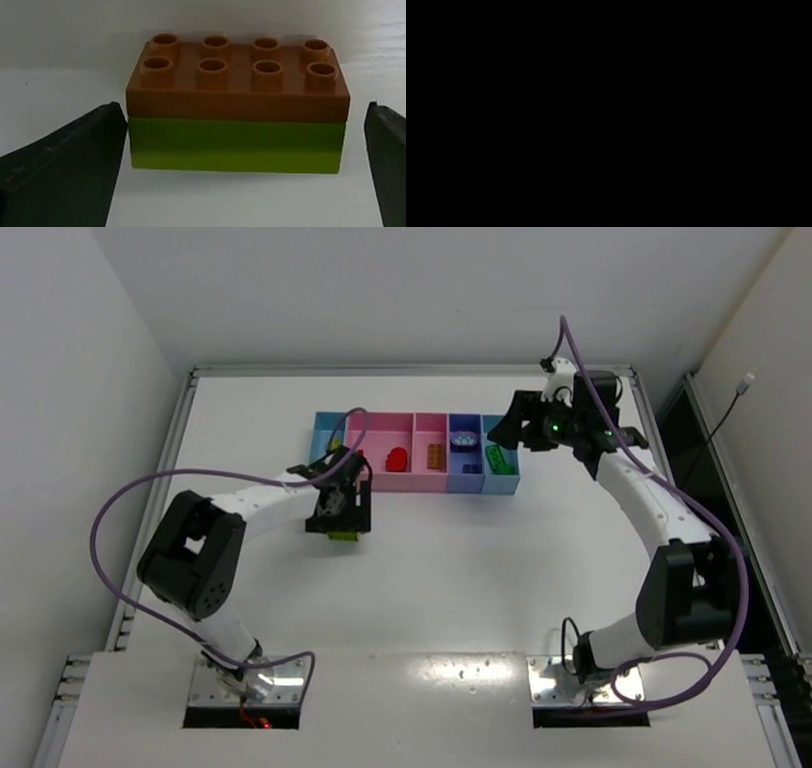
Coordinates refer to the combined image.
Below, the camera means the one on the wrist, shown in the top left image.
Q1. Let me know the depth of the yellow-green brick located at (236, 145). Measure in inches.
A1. 5.8 in.

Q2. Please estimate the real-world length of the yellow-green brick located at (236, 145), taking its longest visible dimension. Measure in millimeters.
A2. 63 mm.

